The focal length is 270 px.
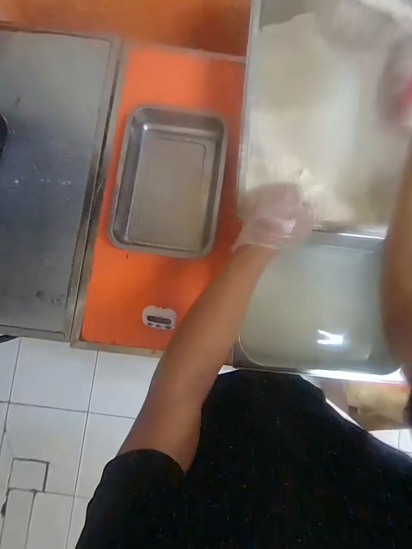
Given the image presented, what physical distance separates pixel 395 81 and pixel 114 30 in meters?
0.796

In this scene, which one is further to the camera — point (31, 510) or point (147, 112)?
point (31, 510)

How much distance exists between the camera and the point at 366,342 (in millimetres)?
537

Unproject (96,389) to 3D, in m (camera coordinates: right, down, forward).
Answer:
(-0.573, 0.598, 1.391)

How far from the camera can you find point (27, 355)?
1.433 m

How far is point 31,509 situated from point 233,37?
2.045 m

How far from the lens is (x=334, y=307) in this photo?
0.566 metres

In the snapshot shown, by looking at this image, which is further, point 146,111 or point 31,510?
point 31,510

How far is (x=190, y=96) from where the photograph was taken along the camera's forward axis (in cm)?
61.0

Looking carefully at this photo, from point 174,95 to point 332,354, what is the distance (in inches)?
26.34

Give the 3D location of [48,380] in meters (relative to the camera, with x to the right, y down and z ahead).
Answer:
(-0.965, 0.652, 1.635)

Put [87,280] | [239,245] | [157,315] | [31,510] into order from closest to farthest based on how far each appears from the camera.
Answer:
[239,245] < [157,315] < [87,280] < [31,510]

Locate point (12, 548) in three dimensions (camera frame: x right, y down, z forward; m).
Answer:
(-0.883, 1.254, 1.221)

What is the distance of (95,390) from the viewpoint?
1391 mm

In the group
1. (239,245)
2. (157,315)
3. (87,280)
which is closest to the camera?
(239,245)

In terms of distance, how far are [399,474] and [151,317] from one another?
16.50 inches

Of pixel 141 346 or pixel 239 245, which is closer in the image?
pixel 239 245

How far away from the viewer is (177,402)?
30.1cm

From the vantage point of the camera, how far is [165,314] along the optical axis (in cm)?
51.6

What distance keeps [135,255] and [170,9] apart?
2.113 ft

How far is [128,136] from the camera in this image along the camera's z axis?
56.0 cm

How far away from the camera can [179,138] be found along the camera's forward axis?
1.946 feet

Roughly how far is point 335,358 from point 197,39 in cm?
86.0
